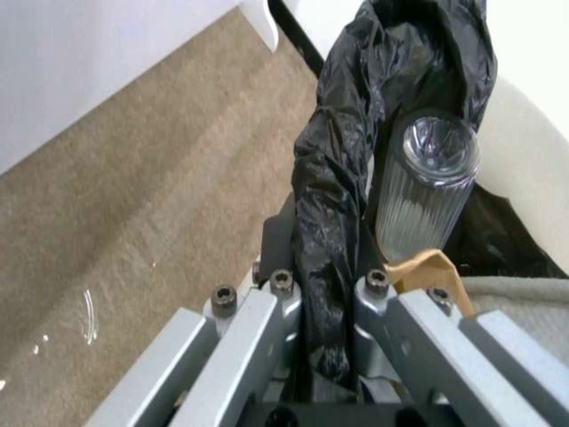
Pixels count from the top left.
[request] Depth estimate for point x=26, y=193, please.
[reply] Around 0.413 metres.
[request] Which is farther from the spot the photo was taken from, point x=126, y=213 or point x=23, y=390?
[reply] That would be point x=126, y=213.
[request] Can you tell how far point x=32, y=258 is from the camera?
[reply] 0.399 metres.
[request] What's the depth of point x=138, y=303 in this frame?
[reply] About 0.455 metres from the camera.
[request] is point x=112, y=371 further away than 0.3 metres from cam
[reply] yes
